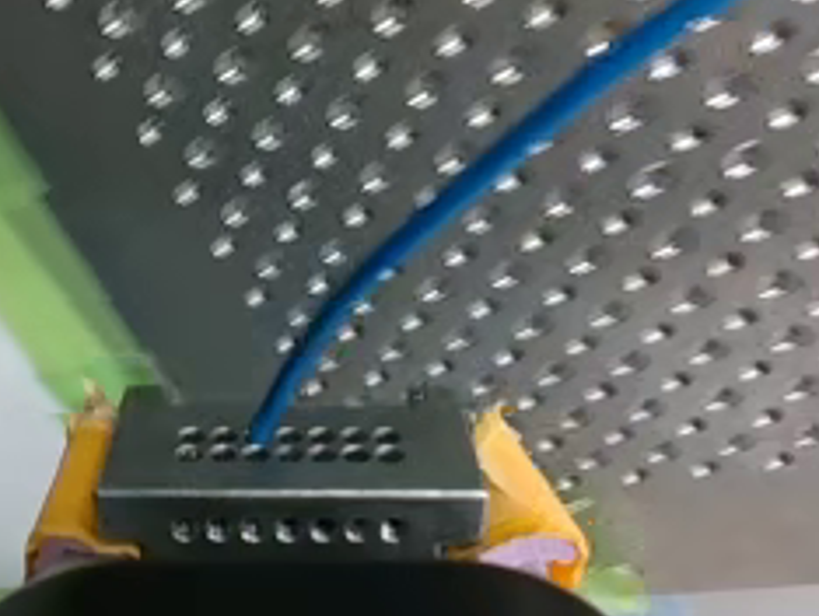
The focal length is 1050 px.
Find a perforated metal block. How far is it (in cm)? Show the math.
Position in the image: (295, 474)
Edge pixels: (103, 471), (485, 480)
Size in the image = √((485 - 103)² + (480 - 471)²) = 382 px
Physical size ≈ 4.0 cm
Distance from the camera = focal length · physical size / size in the image = 1050 · 4.0 / 382 = 11.0 cm
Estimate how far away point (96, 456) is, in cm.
12.0
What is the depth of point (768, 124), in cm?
23.1
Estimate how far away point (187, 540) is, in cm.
11.0
